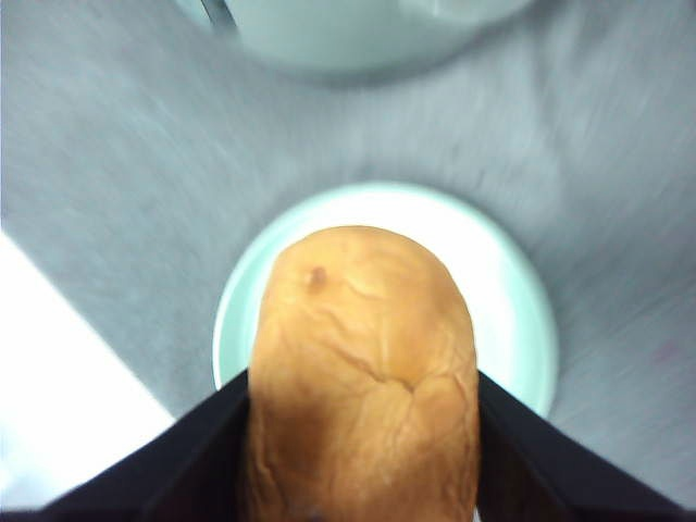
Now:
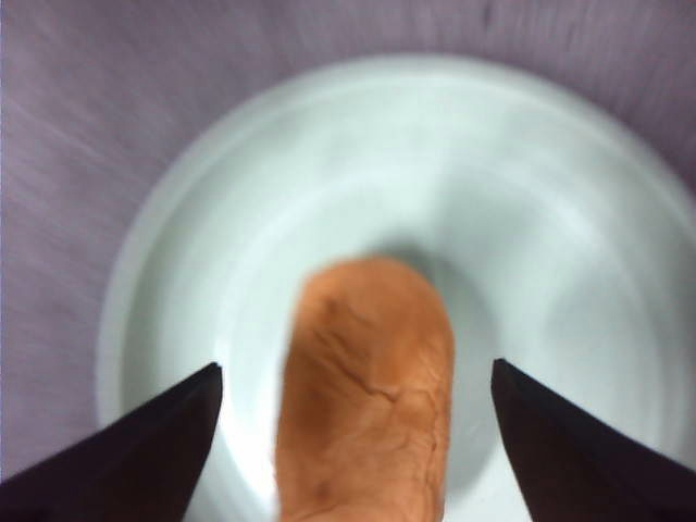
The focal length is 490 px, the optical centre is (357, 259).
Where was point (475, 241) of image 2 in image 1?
hidden
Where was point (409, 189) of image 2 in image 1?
hidden
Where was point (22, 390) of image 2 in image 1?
[152, 290]
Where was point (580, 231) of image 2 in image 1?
[488, 298]
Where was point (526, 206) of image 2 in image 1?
[467, 278]
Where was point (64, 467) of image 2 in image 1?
on the gripper
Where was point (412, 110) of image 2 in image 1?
[429, 215]
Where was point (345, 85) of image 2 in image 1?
[401, 192]
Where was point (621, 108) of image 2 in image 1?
[526, 245]
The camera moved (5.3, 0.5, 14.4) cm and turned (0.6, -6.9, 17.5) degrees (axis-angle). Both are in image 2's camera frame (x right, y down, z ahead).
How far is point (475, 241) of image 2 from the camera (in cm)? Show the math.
Same point in image 1: hidden, so can't triangulate
Depth ~ 15.9 cm
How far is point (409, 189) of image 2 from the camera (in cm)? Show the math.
Same point in image 1: hidden, so can't triangulate
Depth ~ 16.3 cm
